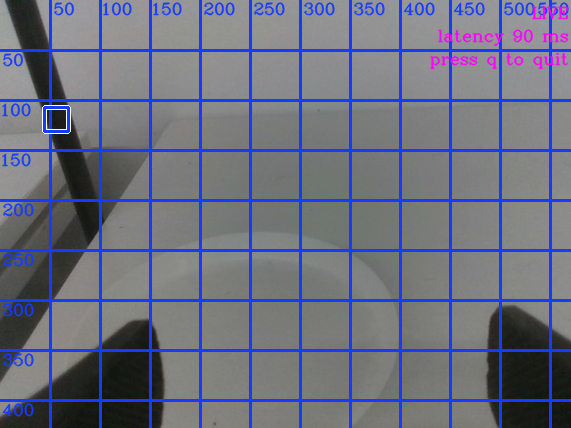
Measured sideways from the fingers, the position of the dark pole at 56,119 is 7.6 inches to the left.
